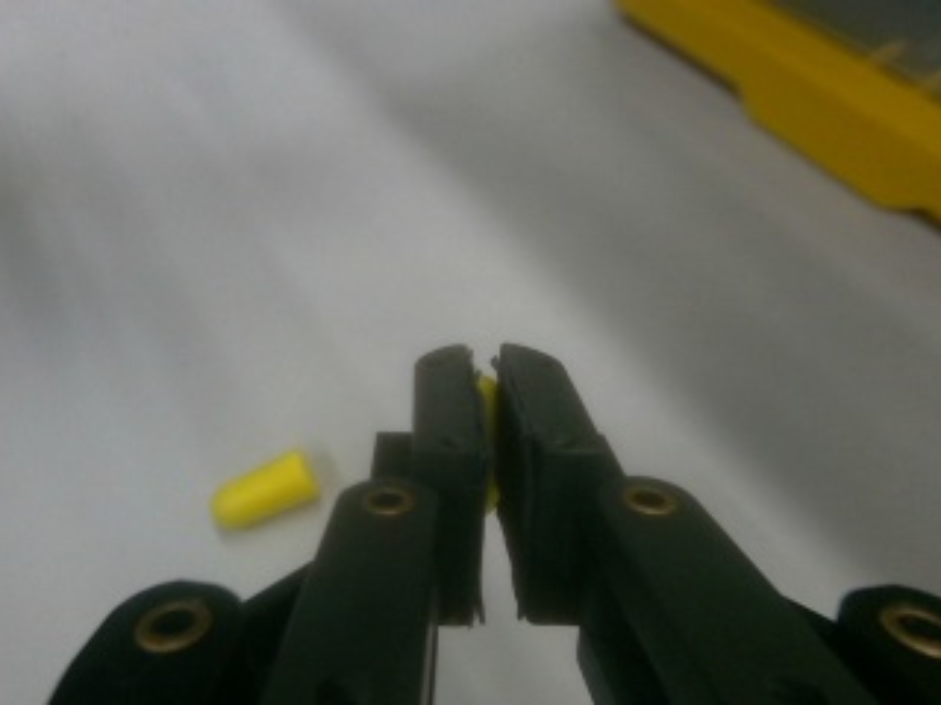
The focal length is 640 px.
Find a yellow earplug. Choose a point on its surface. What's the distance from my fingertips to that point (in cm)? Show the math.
Where the fingertips would meet: pixel (476, 389), depth ≈ 11.2 cm
Yellow earplug: pixel (277, 486), depth ≈ 14.4 cm
Forward = object depth - fingertip depth = 14.4 - 11.2 = 3.2 cm
Right of the fingertips ≈ -4.2 cm
Down from the fingertips ≈ 2.4 cm
Total distance = √(forward² + right² + down²) = √(3.2² + (-4.2)² + 2.4²) = 5.8 cm
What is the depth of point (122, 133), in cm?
22.5
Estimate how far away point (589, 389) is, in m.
0.16
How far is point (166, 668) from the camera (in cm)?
5.1
